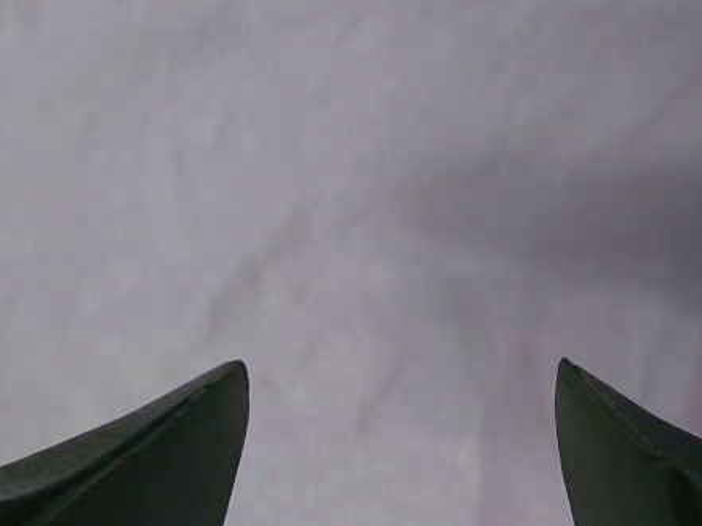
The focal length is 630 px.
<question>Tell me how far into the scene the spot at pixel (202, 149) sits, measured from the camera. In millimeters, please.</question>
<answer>212</answer>
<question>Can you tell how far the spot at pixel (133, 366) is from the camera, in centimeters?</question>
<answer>24.6</answer>
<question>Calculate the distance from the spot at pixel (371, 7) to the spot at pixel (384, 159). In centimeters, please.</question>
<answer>4.3</answer>
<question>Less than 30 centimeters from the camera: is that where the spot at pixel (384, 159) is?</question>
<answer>Yes.</answer>
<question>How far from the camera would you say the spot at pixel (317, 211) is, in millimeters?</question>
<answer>208</answer>
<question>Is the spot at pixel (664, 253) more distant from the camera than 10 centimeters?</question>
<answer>Yes.</answer>
